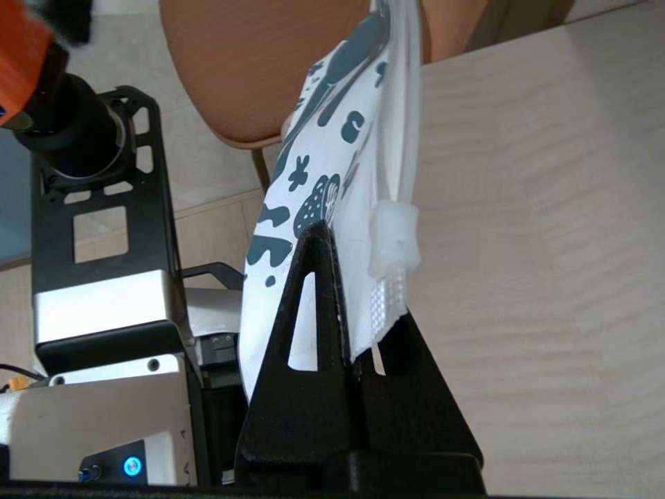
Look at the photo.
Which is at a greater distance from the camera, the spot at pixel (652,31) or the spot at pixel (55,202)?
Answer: the spot at pixel (55,202)
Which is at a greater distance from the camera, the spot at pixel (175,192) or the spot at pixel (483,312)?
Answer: the spot at pixel (175,192)
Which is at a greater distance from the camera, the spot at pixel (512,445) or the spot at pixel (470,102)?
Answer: the spot at pixel (470,102)
